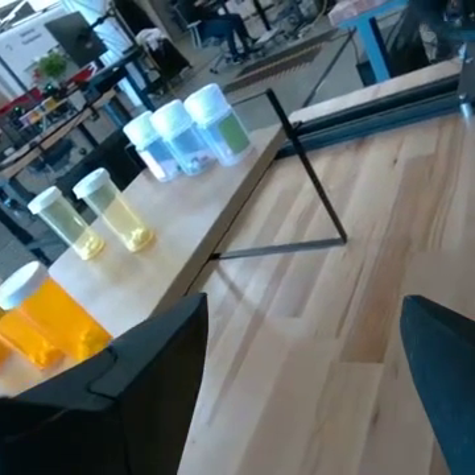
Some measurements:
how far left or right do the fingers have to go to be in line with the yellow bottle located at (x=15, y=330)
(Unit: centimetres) Compared with the fingertips, the yellow bottle located at (x=15, y=330) sits off to the side by 16.2 centimetres left.
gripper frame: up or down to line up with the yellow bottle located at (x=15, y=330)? To aim directly at the yellow bottle located at (x=15, y=330), the end effector must shift, in its own frame, down.
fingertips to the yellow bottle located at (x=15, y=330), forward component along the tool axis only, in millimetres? Moving straight along its axis, the tool tip reaches the level of the yellow bottle located at (x=15, y=330) after 118 millimetres.
